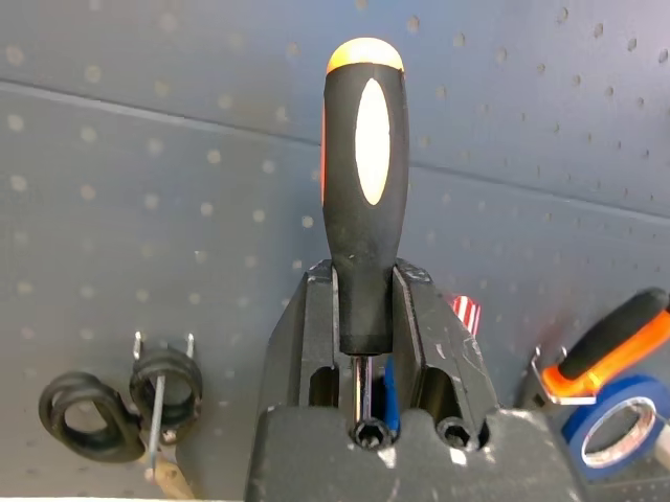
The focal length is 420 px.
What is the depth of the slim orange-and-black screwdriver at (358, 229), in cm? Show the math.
True size ≈ 2.0 cm
Endpoints: (327, 229), (400, 229)
Size in the image = 400 - 327 = 73 px
Distance = focal length · true size / size in the image = 420 · 2.0 / 73 = 11.5 cm
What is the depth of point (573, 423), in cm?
35.6
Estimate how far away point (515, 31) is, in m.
0.197
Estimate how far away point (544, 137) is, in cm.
22.7
